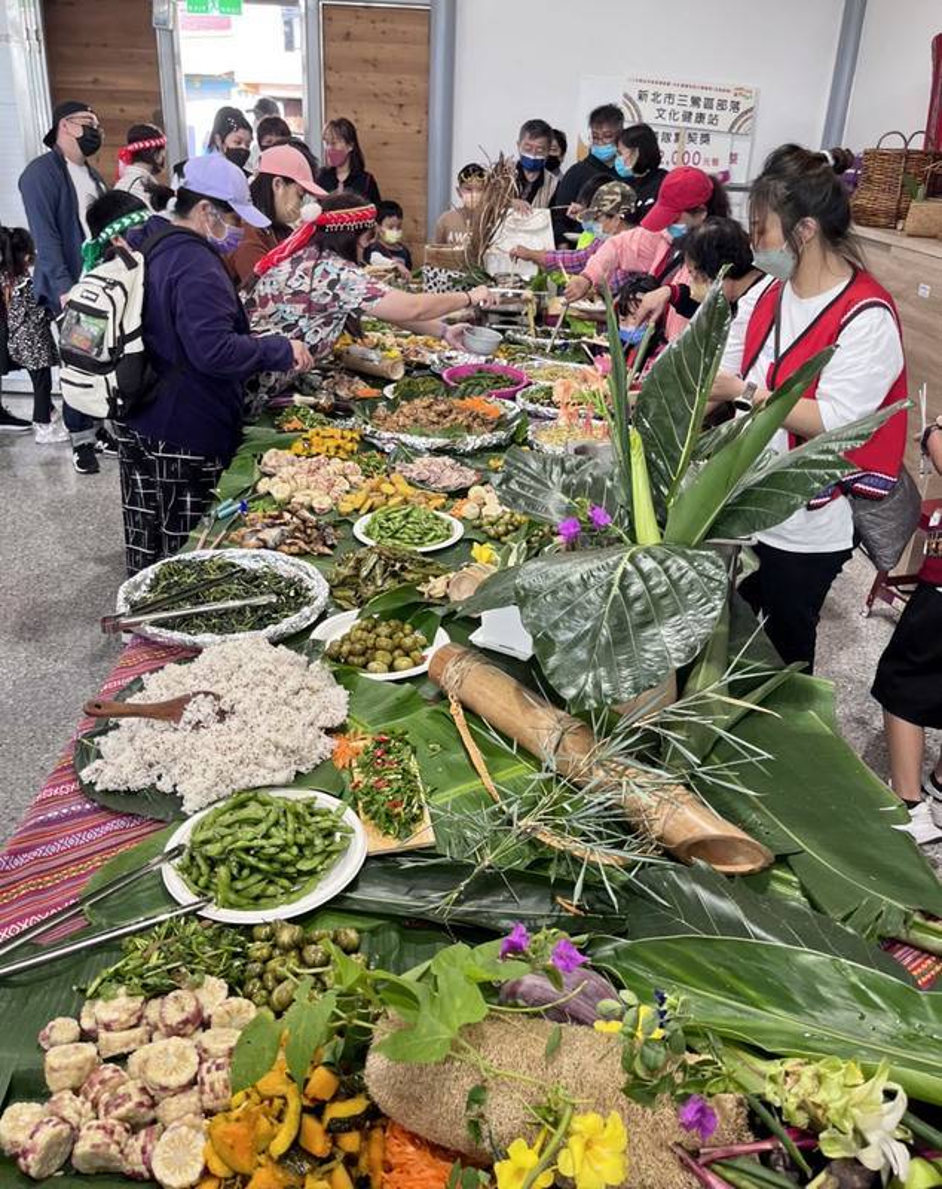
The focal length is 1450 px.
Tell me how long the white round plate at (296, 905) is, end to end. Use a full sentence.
The longest visible dimension of the white round plate at (296, 905) is 0.26 m.

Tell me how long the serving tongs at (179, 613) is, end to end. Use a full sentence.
The longest visible dimension of the serving tongs at (179, 613) is 0.28 m.

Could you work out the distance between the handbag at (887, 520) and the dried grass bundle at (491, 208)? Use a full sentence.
Taking depth into account, the handbag at (887, 520) and the dried grass bundle at (491, 208) are 2.43 m apart.

